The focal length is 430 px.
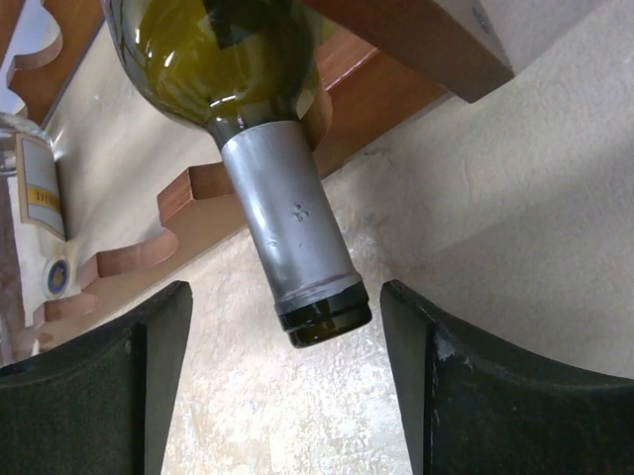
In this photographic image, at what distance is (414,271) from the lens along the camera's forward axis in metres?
0.149

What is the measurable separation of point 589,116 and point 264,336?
0.147 meters

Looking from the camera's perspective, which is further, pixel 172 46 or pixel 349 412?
pixel 349 412

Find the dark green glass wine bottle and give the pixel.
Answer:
(203, 49)

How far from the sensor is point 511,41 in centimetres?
13.0

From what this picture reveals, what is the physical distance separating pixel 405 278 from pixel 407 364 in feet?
0.131

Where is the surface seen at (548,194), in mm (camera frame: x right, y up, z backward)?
(64, 12, -124)

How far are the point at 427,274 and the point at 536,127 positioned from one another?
55mm

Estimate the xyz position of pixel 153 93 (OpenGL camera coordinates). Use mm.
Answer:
(-51, 45, -131)

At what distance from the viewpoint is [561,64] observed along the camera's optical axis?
0.122 metres

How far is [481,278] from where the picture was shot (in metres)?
0.135

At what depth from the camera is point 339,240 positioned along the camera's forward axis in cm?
13.2

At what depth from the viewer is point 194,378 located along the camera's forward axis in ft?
0.767

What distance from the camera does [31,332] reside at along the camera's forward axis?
0.310m

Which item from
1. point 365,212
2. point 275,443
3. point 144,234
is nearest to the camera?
point 365,212

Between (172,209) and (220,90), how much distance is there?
0.204 feet

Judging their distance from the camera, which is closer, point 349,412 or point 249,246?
point 349,412

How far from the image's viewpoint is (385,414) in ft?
0.510
